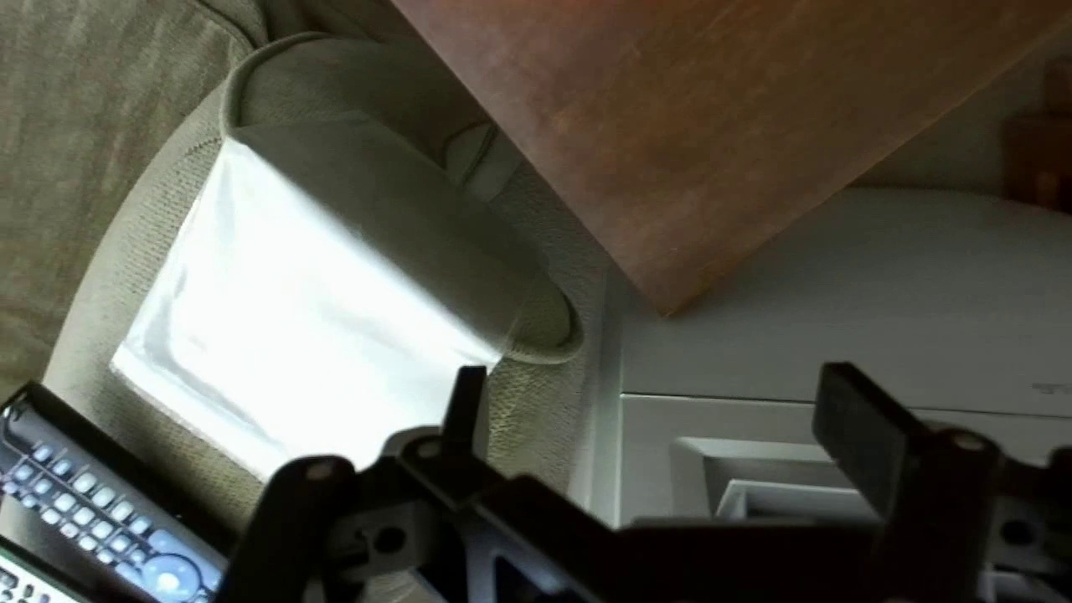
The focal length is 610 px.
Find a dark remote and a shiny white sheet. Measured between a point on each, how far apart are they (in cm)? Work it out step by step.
Dark remote: pixel (101, 502), depth ~ 26.2 cm
Shiny white sheet: pixel (310, 327), depth ~ 26.0 cm
Difference across the image ~ 11.7 cm
Depth difference = 26.2 - 26.0 = 0.2 cm
Total distance = sqrt(difference across the image**2 + depth difference**2) = sqrt(11.7**2 + 0.2**2) = 11.7 cm
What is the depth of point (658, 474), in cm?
26.8
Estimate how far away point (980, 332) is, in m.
0.345
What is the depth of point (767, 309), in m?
0.375
